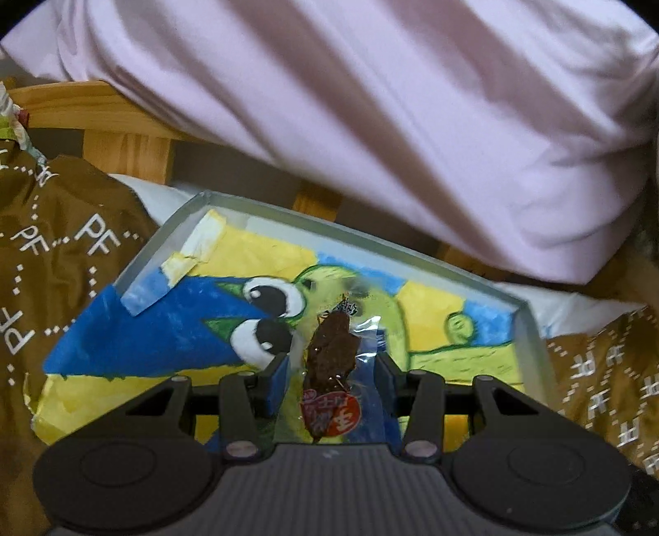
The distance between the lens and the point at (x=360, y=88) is 20.2cm.
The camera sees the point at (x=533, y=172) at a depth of 29.2cm.
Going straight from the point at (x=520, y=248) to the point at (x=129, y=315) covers 38.4cm.
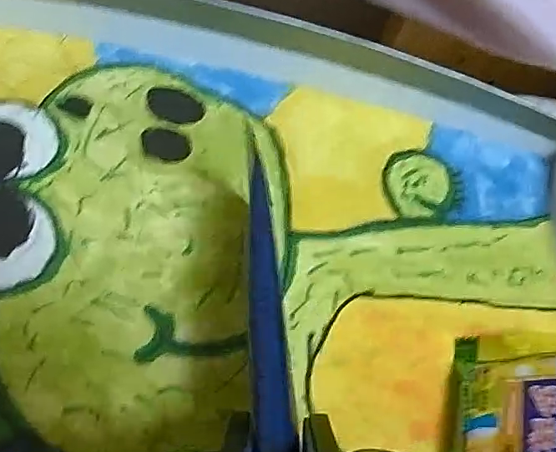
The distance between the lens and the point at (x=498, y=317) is 22.6cm.
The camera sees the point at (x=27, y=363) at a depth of 17.0cm.
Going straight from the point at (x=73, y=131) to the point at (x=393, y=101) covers 14.1cm.
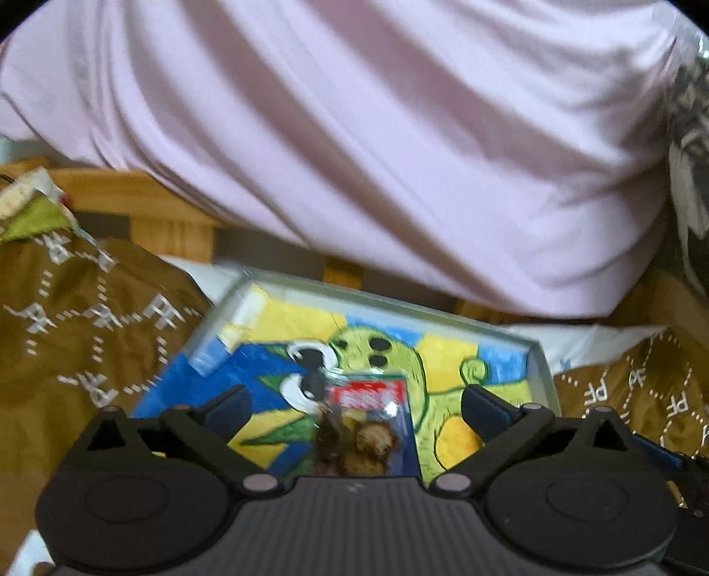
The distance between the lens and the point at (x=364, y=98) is 29.3cm.
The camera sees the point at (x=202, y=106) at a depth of 26.5cm.
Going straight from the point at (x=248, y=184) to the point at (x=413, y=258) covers 19.3cm.
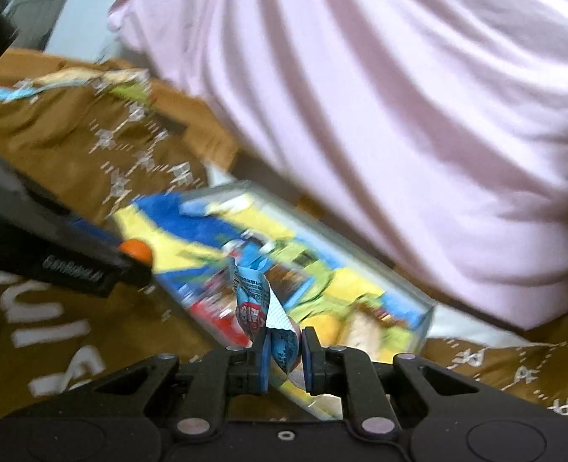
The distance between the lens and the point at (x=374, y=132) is 44.9cm.
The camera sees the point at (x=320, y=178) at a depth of 46.4cm.
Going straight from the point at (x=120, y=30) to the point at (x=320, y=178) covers 56.4cm.
